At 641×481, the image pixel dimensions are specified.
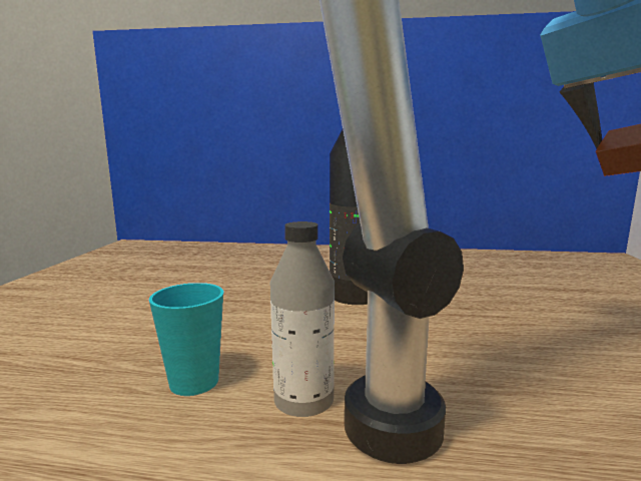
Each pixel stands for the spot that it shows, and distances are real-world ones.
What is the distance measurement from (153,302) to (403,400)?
255mm

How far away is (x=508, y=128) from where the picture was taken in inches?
35.98

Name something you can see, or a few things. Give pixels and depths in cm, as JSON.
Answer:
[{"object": "bottle", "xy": [302, 325], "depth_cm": 36.1}, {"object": "cup", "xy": [189, 335], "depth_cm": 39.2}]

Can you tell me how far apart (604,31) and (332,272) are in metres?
0.445

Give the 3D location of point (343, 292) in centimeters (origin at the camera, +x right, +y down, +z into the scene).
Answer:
(3.5, 8.1, 64.8)

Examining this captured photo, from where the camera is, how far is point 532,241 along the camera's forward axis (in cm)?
96.2

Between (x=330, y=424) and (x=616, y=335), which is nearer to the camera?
(x=330, y=424)

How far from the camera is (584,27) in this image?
39.1 centimetres

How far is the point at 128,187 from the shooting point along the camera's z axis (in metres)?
1.060

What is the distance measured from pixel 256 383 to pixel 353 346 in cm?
13.5

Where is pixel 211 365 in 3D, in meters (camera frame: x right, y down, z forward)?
(-0.110, 0.127, 0.418)

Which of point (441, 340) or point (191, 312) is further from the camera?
point (441, 340)

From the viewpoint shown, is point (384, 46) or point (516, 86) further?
point (516, 86)

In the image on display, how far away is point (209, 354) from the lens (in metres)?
0.411

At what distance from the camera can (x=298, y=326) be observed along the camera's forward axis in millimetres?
361

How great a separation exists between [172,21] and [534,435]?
265.1 cm

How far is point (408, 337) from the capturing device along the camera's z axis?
1.038 feet

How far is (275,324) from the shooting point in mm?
373
